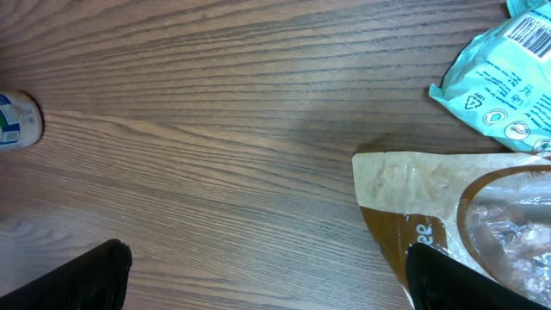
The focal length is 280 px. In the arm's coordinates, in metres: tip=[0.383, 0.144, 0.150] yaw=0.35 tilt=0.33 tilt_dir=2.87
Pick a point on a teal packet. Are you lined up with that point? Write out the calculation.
Teal packet: pixel (494, 91)
Where the gripper would land: (323, 153)
Offset right in the image ≈ 0.109 m
Offset up in the image ≈ 0.054 m
Image right, in the arm's axes = (cos(yaw), sin(yaw)) = (cos(0.35), sin(0.35)) = (0.939, 0.343)
Image up, in the arm's axes = (-sin(yaw), cos(yaw)) = (-0.343, 0.939)
Move = offset right × image right + offset up × image up = 0.109 × (0.939, 0.343) + 0.054 × (-0.343, 0.939) = (0.084, 0.088) m
New position = tip + move = (0.383, 0.144) + (0.084, 0.088) = (0.467, 0.232) m
Length of the move = √(0.084² + 0.088²) = 0.122 m
Lined up (within 0.02 m)? 0.122 ≥ 0.02, so no
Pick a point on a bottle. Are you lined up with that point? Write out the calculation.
Bottle: pixel (20, 112)
Where the gripper would land: (323, 153)
Offset right in the image ≈ -0.345 m
Offset up in the image ≈ 0.026 m
Image right, in the arm's axes = (cos(yaw), sin(yaw)) = (cos(0.35), sin(0.35)) = (0.939, 0.343)
Image up, in the arm's axes = (-sin(yaw), cos(yaw)) = (-0.343, 0.939)
Move = offset right × image right + offset up × image up = -0.345 × (0.939, 0.343) + 0.026 × (-0.343, 0.939) = (-0.333, -0.094) m
New position = tip + move = (0.383, 0.144) + (-0.333, -0.094) = (0.050, 0.050) m
Length of the move = √((-0.333)² + (-0.094)²) = 0.346 m
Lined up (within 0.02 m)? 0.346 ≥ 0.02, so no
